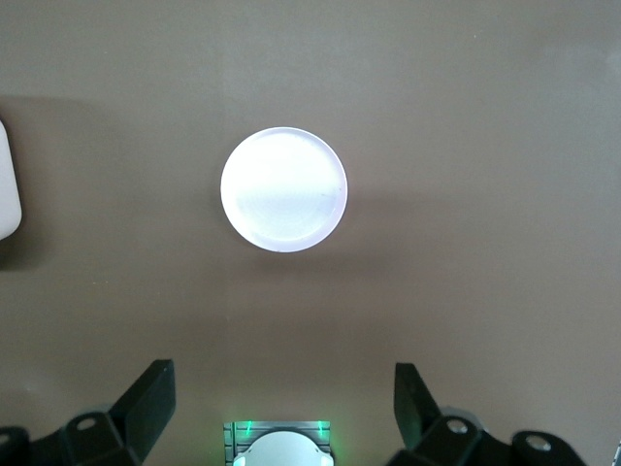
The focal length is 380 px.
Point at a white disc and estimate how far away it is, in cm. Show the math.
Pixel: (283, 188)
Edges: (221, 189), (346, 189)
Apparent size = 346 - 221 = 125 px
Actual size ≈ 18.4 cm
Depth = focal length * actual size / apparent size = 380 * 18.4 / 125 = 55.9 cm
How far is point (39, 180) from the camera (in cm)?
55.2
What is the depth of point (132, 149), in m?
0.543
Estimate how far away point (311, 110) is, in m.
0.536
